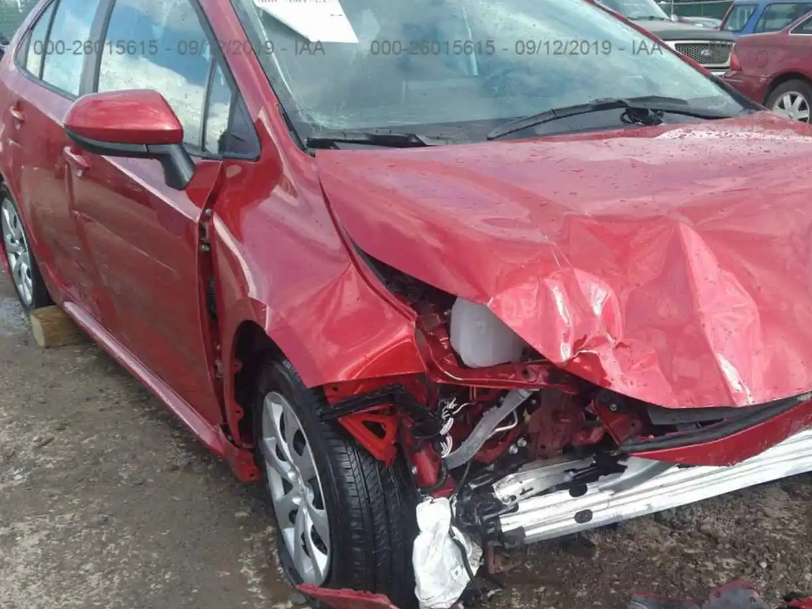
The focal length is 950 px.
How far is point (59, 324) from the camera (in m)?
4.55
